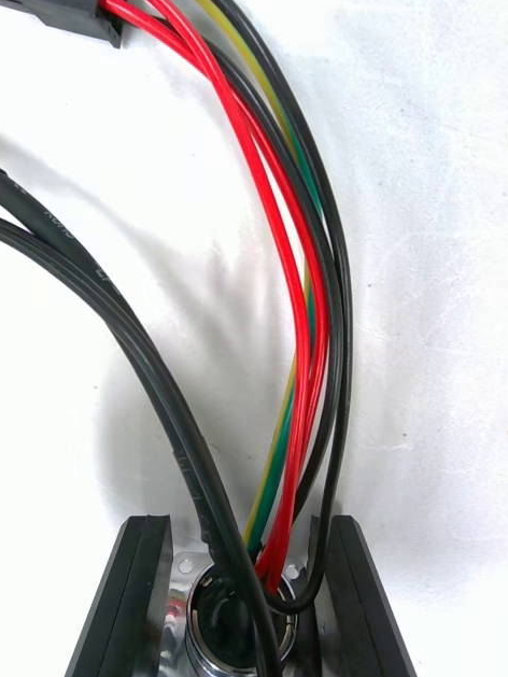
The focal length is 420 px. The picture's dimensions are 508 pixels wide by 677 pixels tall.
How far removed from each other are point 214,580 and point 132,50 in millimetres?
102

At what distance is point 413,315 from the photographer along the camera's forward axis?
8.4 centimetres

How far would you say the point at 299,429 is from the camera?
0.08 meters

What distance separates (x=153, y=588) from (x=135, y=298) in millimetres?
54

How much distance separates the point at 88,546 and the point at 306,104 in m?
0.11

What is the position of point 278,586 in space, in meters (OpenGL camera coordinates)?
(0.005, -0.050, -0.085)

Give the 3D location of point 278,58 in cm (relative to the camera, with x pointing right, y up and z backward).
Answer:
(0.4, 4.9, -7.4)

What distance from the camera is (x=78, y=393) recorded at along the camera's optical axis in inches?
3.70

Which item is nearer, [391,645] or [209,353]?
[391,645]

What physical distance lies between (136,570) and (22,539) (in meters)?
0.05

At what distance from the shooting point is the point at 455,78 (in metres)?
0.07

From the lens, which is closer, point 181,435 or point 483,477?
point 181,435

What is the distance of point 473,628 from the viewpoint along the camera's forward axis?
103mm

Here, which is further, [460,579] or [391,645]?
[460,579]

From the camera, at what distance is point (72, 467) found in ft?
0.33

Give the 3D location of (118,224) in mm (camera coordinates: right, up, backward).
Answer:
(-27, 23, -83)

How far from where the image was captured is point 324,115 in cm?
7.5

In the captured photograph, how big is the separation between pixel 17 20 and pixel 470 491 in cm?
13.0

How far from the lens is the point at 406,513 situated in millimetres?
96

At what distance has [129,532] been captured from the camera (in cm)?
8.4
